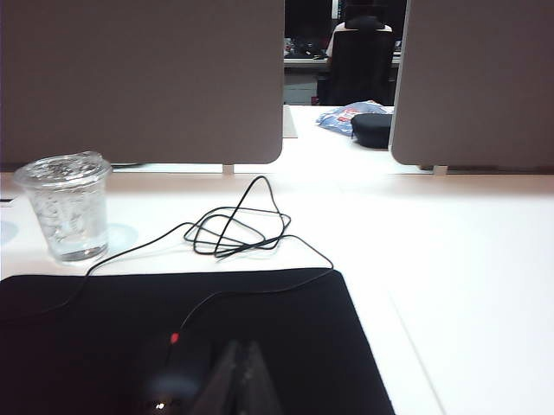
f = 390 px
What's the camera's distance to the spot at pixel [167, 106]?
approx. 67.5 centimetres

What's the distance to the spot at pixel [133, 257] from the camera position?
approx. 47.0 centimetres

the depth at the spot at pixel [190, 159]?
approx. 72.3 centimetres

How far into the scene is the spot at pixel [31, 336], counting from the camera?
approx. 33.6 centimetres

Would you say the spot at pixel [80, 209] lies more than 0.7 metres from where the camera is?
no

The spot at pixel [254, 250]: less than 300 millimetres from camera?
no

